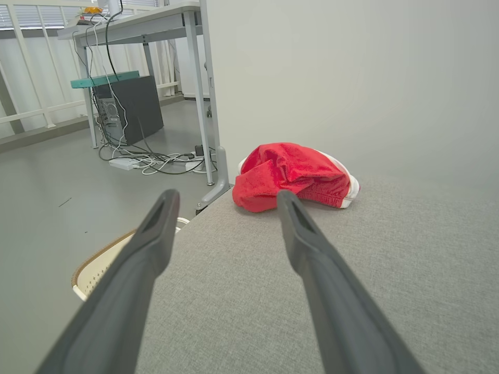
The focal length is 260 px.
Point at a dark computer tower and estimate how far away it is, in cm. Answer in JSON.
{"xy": [135, 91], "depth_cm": 182.8}
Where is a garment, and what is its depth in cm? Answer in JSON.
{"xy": [284, 165], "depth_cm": 33.9}
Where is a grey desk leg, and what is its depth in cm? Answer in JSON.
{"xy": [188, 14], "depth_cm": 99.1}
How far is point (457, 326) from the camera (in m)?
0.202
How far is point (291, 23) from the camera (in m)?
0.698
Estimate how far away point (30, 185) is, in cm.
151.8
